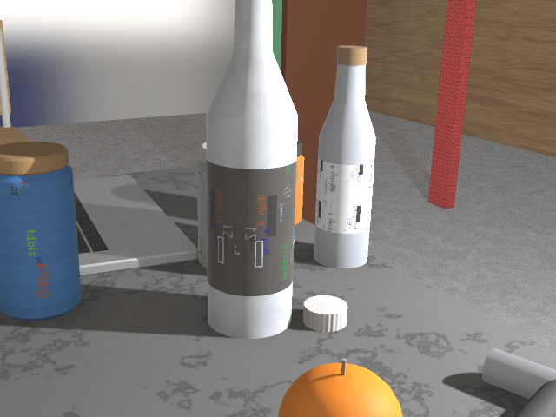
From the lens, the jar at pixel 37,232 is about 57.7 cm away.
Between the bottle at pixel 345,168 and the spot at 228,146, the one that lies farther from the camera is the bottle at pixel 345,168.
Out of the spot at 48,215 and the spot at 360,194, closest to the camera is the spot at 48,215.
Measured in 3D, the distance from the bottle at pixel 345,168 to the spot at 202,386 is 28.6 cm.
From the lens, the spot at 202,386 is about 51.6 cm away.
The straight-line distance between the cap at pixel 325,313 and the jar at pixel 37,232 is 25.5 cm.
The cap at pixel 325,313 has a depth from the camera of 59.9 cm.
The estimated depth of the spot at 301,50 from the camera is 232.9 cm.
